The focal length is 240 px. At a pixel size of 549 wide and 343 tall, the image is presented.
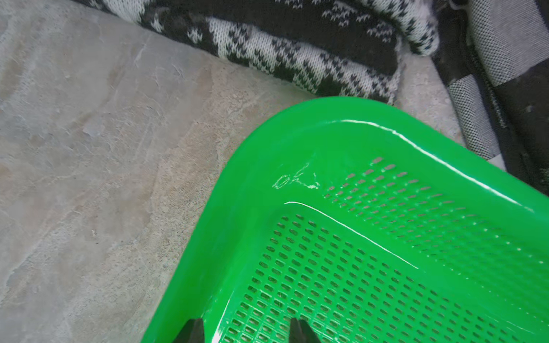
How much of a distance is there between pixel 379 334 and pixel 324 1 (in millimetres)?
244

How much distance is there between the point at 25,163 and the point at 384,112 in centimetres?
24.3

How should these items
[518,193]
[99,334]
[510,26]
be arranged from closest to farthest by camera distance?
[518,193], [99,334], [510,26]

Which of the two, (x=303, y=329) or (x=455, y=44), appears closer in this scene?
(x=303, y=329)

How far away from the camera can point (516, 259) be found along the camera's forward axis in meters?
0.153

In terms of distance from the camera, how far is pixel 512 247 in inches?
5.70

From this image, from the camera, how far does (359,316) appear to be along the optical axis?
0.627ft

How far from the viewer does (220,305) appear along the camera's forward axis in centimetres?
16.9

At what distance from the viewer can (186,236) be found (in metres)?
0.182

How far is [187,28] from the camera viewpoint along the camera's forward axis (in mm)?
178

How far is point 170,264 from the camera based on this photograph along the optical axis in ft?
0.581

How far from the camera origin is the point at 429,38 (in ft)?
0.667

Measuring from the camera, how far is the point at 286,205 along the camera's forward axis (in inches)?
7.43

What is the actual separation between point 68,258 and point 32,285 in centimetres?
3.0

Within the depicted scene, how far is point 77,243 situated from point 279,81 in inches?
7.88

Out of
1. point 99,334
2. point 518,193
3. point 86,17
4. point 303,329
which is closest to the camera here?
point 303,329

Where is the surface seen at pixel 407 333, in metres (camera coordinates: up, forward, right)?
(-0.120, 0.195, 0.104)

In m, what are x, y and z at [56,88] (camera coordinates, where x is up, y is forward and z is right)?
(0.061, 0.177, -0.171)

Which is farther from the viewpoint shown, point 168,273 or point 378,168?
point 168,273

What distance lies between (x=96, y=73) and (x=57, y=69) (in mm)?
29

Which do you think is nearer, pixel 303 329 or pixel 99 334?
pixel 303 329

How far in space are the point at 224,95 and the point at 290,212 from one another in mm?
105

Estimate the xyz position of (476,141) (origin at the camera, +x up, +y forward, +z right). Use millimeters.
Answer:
(25, 236, 179)
